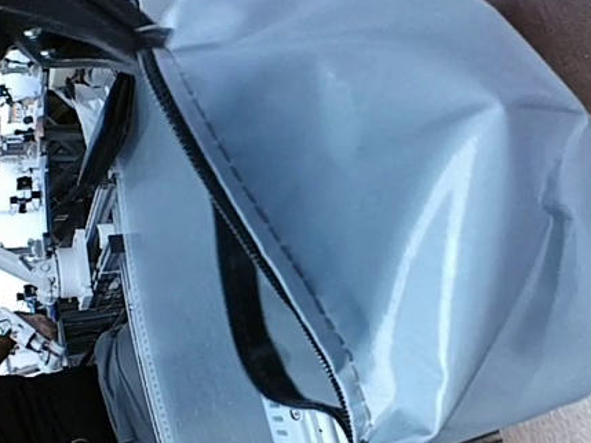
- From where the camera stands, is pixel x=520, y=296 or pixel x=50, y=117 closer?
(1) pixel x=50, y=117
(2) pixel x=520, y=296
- (2)
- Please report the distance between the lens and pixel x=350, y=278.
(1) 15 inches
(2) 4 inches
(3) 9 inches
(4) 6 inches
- (2)
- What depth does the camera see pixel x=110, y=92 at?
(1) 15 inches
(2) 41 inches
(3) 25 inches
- (3)
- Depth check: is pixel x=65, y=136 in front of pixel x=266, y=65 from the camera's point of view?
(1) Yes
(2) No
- (2)
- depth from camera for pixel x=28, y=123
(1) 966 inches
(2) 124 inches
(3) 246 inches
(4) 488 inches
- (2)
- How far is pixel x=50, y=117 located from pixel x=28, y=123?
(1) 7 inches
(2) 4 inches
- (1)
